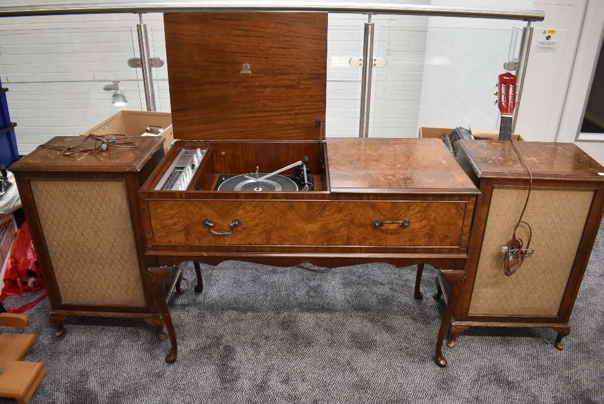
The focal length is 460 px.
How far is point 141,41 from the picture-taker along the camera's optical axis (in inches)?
82.6

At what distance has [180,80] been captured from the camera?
1765 millimetres

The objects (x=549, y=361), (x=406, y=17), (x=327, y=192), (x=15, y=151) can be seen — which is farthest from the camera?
(x=406, y=17)

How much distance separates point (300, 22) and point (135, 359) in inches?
55.8

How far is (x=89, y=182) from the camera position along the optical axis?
4.99 ft

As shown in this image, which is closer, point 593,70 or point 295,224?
point 295,224

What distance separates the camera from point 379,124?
3.46 meters

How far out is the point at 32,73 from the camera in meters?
3.18

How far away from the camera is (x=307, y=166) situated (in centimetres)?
175

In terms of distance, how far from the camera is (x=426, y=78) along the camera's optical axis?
11.2ft

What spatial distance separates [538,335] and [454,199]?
893 millimetres

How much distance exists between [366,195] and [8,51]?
2897 mm

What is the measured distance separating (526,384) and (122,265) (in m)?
1.54

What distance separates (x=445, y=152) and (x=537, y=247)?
1.52 ft

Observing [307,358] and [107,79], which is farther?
[107,79]

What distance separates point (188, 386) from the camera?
165 centimetres

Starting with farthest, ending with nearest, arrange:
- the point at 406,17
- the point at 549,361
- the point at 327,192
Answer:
the point at 406,17, the point at 549,361, the point at 327,192

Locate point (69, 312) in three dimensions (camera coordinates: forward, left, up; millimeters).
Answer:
(1807, 915, -434)

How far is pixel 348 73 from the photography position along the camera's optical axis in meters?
2.90

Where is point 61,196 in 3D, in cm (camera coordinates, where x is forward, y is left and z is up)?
(156, 82, 2)

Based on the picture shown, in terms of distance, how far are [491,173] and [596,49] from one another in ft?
6.16

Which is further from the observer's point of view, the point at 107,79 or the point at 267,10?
the point at 107,79

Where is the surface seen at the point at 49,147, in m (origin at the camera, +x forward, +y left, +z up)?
(1.64, 0.90, 0.19)
